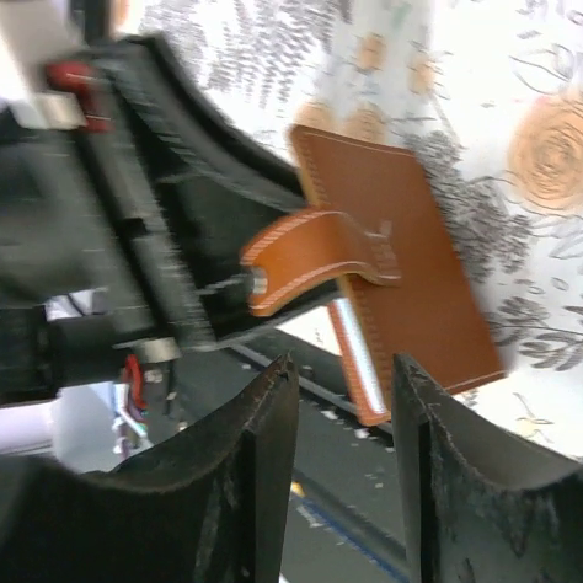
The wallet seen at <365, 240> sits 2.1 inches from the gripper's fingertips.
